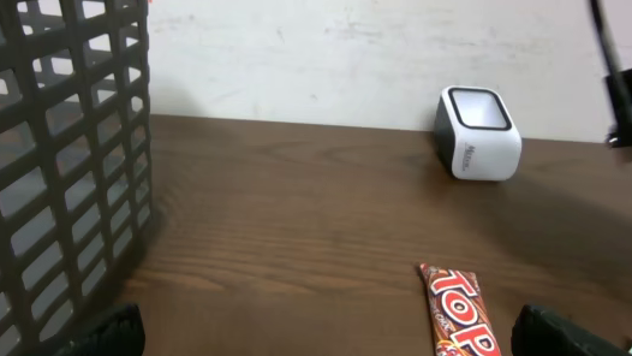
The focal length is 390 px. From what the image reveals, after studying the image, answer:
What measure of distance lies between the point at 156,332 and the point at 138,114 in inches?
6.22

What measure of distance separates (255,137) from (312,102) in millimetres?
109

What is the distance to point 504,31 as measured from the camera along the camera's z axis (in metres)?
0.550

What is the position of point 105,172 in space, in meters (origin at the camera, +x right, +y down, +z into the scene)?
(-0.138, -0.003, 0.258)

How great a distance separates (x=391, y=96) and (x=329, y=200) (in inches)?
9.50

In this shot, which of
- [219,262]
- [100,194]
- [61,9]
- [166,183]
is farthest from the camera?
[166,183]

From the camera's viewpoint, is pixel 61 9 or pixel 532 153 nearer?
pixel 61 9

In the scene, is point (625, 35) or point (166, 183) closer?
point (166, 183)

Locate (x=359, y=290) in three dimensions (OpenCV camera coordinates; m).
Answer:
(0.037, 0.095, 0.328)

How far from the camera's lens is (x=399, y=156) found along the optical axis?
1.784 ft

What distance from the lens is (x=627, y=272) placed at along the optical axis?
0.366 meters

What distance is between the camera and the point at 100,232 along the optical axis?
255mm

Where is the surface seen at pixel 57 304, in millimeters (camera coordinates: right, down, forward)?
(-144, 71, 217)

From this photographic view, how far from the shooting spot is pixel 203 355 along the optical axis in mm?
267

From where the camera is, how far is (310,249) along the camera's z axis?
0.368m

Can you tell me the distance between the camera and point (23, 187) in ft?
0.618

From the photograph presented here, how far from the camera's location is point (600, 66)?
1.877 ft

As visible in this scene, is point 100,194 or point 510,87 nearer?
point 100,194

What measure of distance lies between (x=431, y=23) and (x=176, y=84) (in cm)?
38.6

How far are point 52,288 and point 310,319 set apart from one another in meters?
0.171

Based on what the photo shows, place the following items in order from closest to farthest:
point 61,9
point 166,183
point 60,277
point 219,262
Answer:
point 61,9 < point 60,277 < point 219,262 < point 166,183

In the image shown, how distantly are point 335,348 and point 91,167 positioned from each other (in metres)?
0.200

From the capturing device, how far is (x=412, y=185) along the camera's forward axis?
481mm
